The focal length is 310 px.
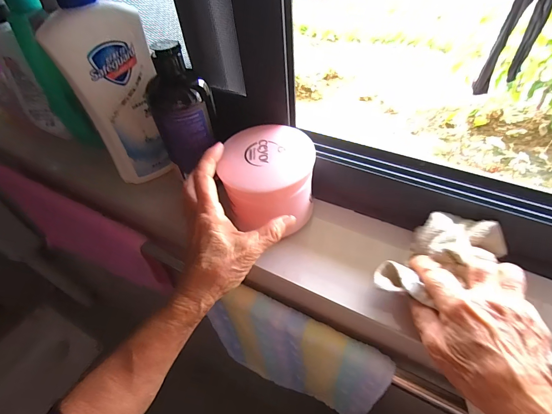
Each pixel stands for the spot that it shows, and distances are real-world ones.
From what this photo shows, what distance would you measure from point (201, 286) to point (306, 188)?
0.471 ft

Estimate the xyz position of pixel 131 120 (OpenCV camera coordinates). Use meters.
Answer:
(-0.174, -0.103, 0.378)

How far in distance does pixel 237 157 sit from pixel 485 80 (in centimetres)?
191.1

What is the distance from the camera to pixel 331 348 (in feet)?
0.997

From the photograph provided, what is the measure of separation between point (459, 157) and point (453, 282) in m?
2.490

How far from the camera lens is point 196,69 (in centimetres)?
39.7

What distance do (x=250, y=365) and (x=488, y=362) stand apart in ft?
1.220

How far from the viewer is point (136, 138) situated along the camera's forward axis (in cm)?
39.5

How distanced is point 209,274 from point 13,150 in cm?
53.1

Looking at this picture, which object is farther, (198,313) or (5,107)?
(5,107)

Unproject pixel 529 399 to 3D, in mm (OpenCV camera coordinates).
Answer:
(155, 117, 181)

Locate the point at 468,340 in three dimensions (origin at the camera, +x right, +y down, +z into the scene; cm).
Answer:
(13.4, 9.4, 21.0)

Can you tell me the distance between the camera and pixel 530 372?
0.192 m

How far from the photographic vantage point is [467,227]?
0.292 meters

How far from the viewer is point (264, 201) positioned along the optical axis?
30.5cm

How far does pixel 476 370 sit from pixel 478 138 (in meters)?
2.782

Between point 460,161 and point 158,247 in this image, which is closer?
point 158,247

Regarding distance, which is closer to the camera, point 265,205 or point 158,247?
point 265,205

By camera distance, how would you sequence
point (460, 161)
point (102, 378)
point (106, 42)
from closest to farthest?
point (102, 378) → point (106, 42) → point (460, 161)

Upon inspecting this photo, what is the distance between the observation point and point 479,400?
19.6 centimetres

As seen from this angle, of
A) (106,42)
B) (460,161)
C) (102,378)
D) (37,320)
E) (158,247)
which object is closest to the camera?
(102,378)

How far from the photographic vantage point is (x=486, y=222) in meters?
0.288

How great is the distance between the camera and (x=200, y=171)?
0.290m
